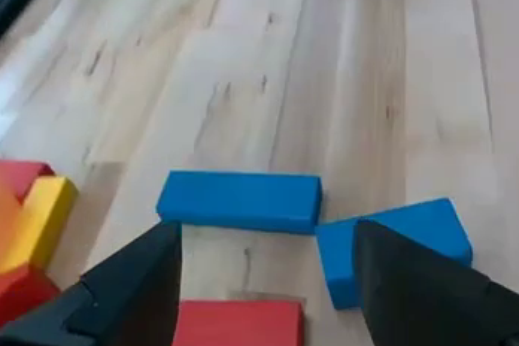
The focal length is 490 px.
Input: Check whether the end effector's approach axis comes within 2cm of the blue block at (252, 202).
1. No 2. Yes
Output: 1. No
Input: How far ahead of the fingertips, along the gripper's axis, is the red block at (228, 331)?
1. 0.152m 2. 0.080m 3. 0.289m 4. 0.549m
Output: 2. 0.080m
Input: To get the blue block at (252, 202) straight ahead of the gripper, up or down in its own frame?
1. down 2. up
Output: 1. down
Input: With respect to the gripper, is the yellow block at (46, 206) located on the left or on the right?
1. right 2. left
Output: 2. left
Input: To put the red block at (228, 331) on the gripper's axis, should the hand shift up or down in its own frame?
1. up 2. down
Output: 2. down
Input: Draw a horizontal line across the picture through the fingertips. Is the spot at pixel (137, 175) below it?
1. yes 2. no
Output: 2. no
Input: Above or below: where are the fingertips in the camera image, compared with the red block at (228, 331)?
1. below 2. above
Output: 2. above
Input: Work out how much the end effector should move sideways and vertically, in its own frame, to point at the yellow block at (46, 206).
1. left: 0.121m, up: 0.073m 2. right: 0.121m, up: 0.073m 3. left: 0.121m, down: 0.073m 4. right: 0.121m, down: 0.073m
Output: 3. left: 0.121m, down: 0.073m
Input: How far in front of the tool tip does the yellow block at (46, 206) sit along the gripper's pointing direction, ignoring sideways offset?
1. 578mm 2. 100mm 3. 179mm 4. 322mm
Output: 3. 179mm
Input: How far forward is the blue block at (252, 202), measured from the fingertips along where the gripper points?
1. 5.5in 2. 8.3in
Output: 1. 5.5in
